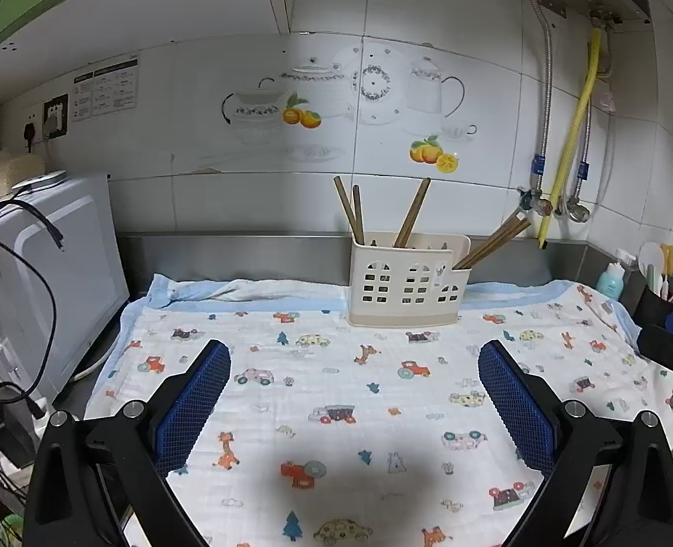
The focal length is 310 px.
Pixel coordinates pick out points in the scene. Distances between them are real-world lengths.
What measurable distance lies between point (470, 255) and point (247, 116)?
0.428 meters

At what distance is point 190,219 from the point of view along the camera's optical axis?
53.0 centimetres

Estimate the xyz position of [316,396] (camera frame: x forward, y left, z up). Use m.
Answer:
(0.366, 0.026, -0.153)

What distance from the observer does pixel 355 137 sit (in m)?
0.494

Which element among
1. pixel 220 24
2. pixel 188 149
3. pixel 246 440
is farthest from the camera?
pixel 188 149

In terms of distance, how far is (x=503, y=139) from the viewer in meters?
0.512

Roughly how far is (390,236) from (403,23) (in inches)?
15.21

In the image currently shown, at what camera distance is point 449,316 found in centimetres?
50.7

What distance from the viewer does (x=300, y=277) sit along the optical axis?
1.873 ft

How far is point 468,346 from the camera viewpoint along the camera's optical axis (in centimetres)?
45.4

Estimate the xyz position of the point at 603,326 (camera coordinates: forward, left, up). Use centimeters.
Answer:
(47.6, -57.3, -12.6)

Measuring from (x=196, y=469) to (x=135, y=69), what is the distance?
2.043ft

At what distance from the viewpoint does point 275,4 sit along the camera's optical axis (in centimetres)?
26.8

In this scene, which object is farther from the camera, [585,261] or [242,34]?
[585,261]

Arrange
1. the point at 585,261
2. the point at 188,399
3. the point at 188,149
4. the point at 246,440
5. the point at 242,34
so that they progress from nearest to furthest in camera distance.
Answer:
1. the point at 188,399
2. the point at 246,440
3. the point at 242,34
4. the point at 188,149
5. the point at 585,261

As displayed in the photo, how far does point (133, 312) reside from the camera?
1.525 feet

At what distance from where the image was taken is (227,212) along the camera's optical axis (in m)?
0.532

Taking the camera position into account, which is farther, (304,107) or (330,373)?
(304,107)

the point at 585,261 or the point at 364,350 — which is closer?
the point at 364,350

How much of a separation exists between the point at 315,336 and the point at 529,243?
0.510m

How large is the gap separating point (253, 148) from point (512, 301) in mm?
590

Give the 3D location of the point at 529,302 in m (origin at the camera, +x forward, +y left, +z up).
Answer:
(0.573, -0.414, -0.069)

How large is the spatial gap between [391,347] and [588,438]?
41.3cm
